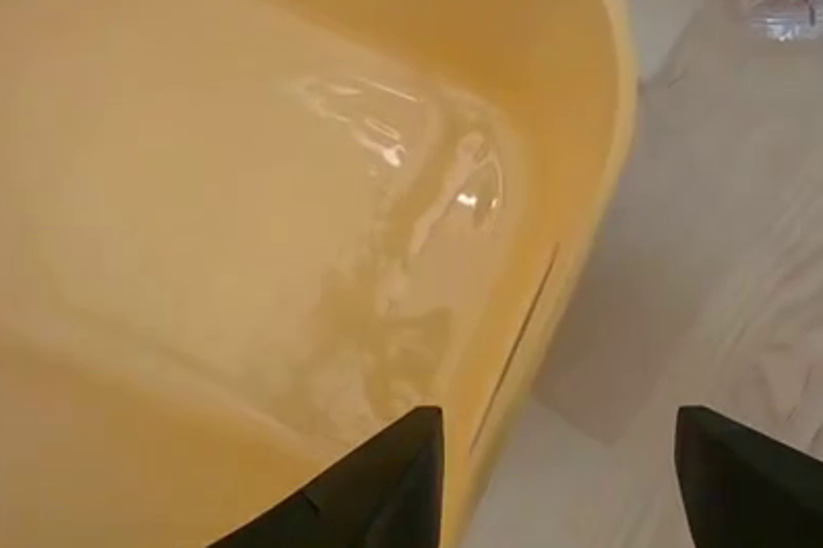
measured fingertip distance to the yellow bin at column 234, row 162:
0.133 meters
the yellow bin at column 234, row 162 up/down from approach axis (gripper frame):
0.034 meters up
